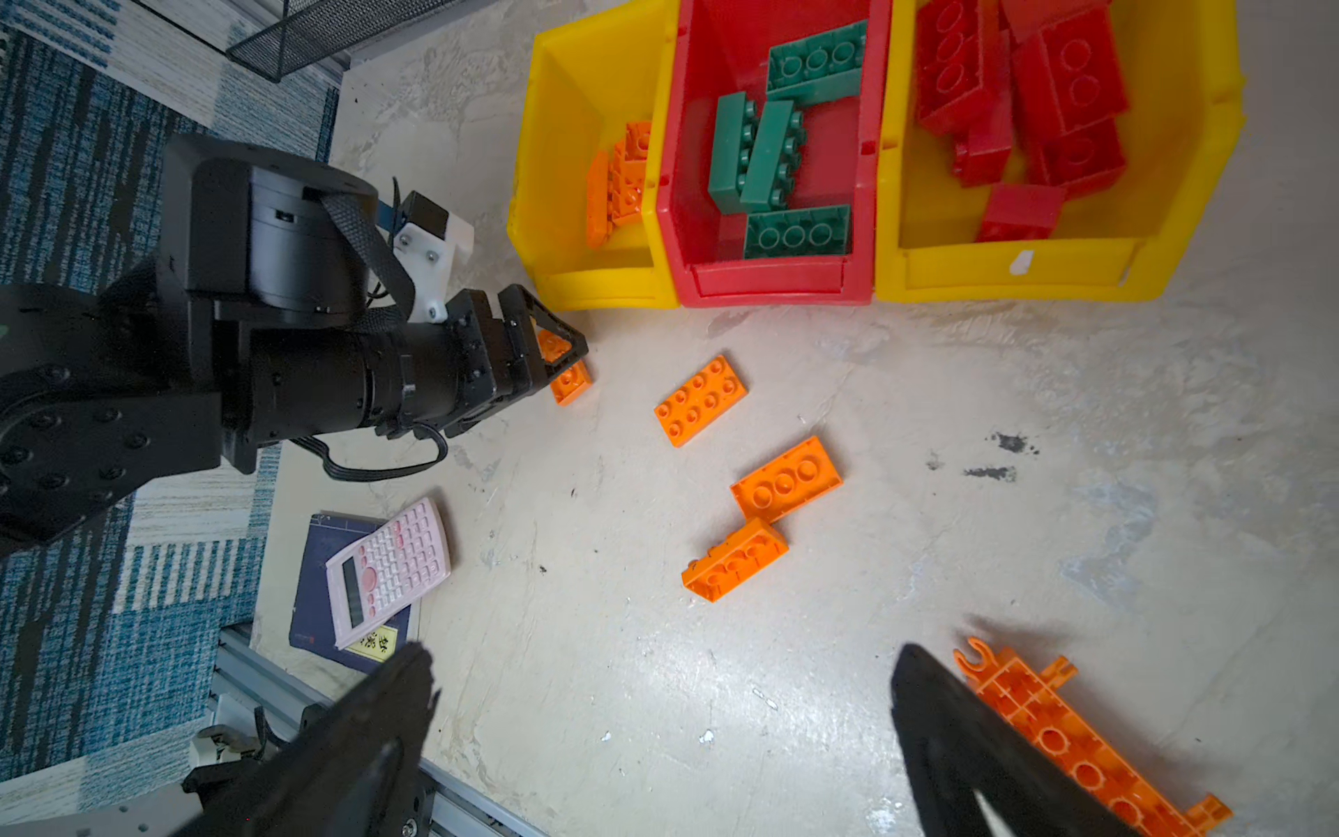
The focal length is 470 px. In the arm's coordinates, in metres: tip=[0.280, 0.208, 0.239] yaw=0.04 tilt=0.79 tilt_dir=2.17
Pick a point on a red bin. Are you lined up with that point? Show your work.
Red bin: at (768, 278)
Spot straight below the gripper: (827, 563)
Offset right in the picture ≈ -0.018 m
Offset up in the picture ≈ 0.160 m
Picture right, in the arm's axes = (cos(yaw), sin(yaw)) = (cos(0.04), sin(0.04)) = (0.999, 0.040)
Picture up, in the arm's axes = (-sin(yaw), cos(yaw)) = (-0.040, 0.999)
Move = offset right · picture right + offset up · picture up = -0.018 · (0.999, 0.040) + 0.160 · (-0.040, 0.999) = (-0.024, 0.159) m
Target = tip + move = (0.280, 0.208) + (-0.024, 0.159) = (0.256, 0.367) m
Distance to move = √((-0.024)² + 0.159²) = 0.161 m
Lined up (within 0.02 m)? 0.161 ≥ 0.02, so no
